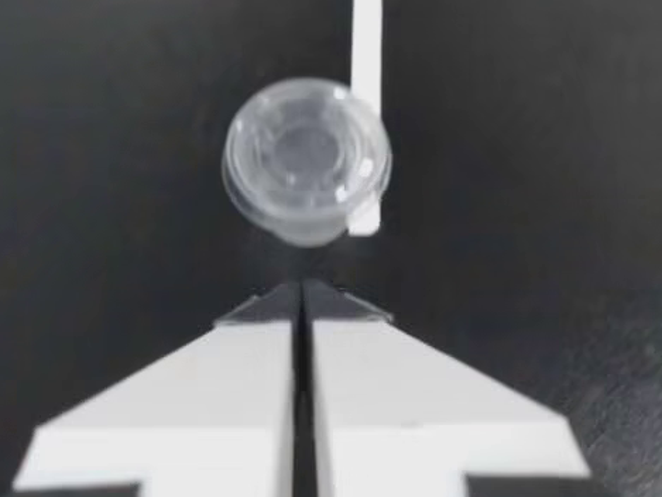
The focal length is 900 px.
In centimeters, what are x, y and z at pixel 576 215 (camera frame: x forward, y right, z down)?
(26.8, 7.3, -1.0)

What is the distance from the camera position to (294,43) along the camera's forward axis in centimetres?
29.6

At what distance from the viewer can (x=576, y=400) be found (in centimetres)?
24.4

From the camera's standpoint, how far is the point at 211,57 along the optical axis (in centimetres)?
29.4

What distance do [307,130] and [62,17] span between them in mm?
106

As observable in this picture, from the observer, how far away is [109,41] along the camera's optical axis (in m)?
0.298

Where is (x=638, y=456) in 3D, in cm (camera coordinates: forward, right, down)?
(23.8, 8.1, 5.5)

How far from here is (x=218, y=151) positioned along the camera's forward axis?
279 mm

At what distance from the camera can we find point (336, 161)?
251 mm

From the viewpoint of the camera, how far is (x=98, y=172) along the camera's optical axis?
27.5 cm

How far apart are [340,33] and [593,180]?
0.310 feet

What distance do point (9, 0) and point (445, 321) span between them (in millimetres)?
184

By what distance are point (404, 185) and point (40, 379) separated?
0.391 ft

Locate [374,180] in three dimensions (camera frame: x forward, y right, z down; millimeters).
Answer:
(247, 12, -19)

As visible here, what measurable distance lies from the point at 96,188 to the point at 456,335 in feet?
0.381

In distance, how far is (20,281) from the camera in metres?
0.260

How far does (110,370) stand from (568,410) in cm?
12.5

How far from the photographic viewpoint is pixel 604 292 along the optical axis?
0.258 m
